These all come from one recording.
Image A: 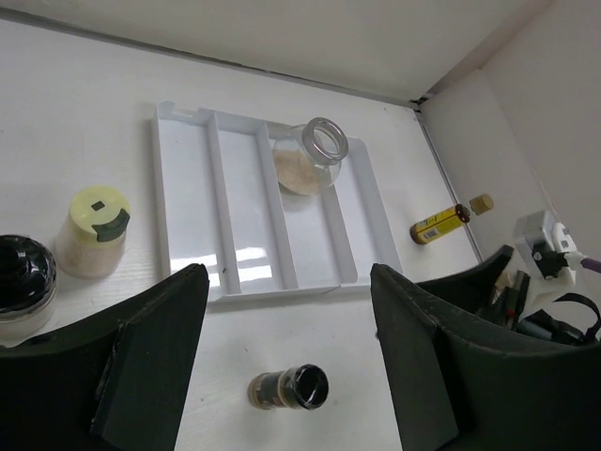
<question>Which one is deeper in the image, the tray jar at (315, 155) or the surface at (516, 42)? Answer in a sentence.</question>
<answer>It's the surface at (516, 42).</answer>
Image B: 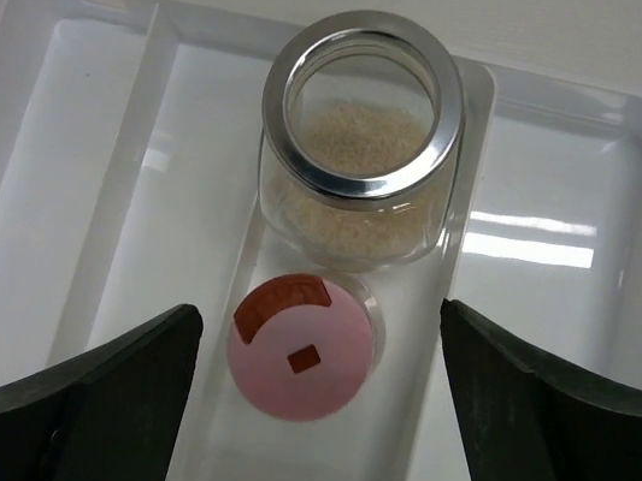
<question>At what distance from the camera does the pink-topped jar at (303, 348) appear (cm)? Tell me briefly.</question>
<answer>Roughly 14.6 centimetres from the viewpoint.</answer>
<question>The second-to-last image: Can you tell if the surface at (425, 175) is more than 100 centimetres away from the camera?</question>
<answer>No</answer>
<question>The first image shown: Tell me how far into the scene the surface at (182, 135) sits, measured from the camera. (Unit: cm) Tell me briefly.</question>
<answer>Roughly 50.4 centimetres.</answer>
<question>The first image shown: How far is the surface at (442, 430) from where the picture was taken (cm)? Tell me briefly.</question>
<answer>About 7.8 centimetres.</answer>
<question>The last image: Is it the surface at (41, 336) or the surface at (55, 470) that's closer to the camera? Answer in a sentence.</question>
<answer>It's the surface at (55, 470).</answer>
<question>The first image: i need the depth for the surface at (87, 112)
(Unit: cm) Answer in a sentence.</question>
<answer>It's about 44.5 centimetres away.</answer>
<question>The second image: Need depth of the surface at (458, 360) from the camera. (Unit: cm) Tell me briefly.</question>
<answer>About 12.5 centimetres from the camera.</answer>
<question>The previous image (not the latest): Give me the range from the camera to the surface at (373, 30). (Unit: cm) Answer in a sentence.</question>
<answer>It's 66.3 centimetres away.</answer>
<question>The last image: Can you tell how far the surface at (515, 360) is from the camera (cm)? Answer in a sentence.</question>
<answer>The camera is 9.3 centimetres from the surface at (515, 360).</answer>
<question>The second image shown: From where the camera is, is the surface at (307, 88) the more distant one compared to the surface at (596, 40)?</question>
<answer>No</answer>
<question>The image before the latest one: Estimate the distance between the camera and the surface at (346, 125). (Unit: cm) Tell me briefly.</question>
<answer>Around 72.4 centimetres.</answer>
